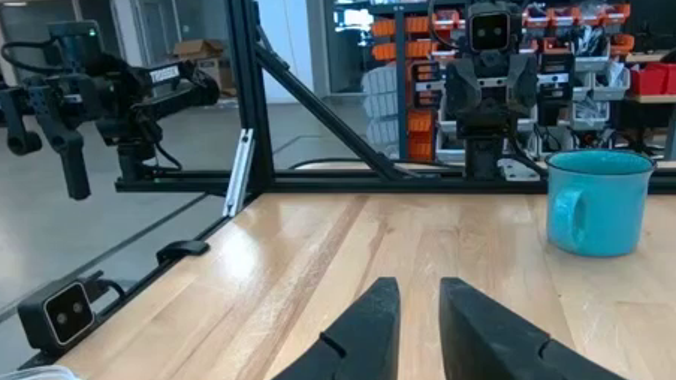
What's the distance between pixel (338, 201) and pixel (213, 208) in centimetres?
It's about 20.8 centimetres.
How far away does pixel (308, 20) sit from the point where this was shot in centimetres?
550.2 centimetres, roughly.
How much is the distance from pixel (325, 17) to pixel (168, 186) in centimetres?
Roughly 491.2 centimetres in a straight line.
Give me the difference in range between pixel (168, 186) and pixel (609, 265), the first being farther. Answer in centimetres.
Pixel (168, 186) is 38.5 centimetres farther back.
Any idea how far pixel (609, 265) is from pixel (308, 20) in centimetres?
I'd say 542.5 centimetres.
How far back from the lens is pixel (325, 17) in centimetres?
Somewhere near 540.0 centimetres.
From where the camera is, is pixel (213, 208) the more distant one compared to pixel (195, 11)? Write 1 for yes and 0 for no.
0
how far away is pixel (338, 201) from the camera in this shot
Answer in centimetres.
The depth is 74.0 centimetres.
